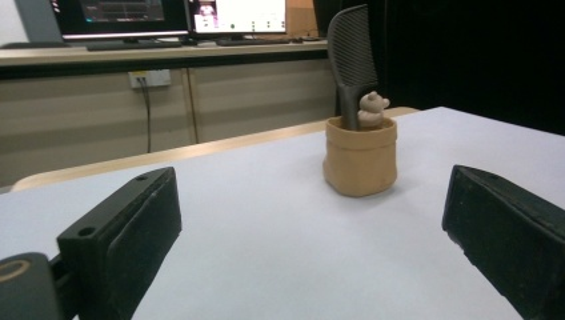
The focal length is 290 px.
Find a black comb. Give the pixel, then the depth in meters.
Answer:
(353, 60), 0.338 meters

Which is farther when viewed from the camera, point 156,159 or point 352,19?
point 156,159

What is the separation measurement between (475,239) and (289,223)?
21.2 cm

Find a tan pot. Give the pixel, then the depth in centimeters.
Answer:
(360, 158), 30.0 centimeters

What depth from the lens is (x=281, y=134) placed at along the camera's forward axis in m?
0.564

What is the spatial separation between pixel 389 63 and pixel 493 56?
0.547 meters

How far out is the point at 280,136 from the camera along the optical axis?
1.818 feet

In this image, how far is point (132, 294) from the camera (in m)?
0.067

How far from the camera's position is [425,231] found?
10.65 inches

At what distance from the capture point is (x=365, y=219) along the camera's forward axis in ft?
0.942

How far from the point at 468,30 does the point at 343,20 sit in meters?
0.999

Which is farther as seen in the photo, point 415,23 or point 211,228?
point 415,23

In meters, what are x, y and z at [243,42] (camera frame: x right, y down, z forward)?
(-0.220, -0.657, 1.604)

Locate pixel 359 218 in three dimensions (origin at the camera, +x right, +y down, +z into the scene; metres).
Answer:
(0.077, 0.058, 0.290)

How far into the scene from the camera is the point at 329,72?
5.913 feet

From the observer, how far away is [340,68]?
1.102ft

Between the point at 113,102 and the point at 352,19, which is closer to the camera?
the point at 352,19

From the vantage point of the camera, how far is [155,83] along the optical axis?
4.229ft

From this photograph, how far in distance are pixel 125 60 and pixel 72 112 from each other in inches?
12.07
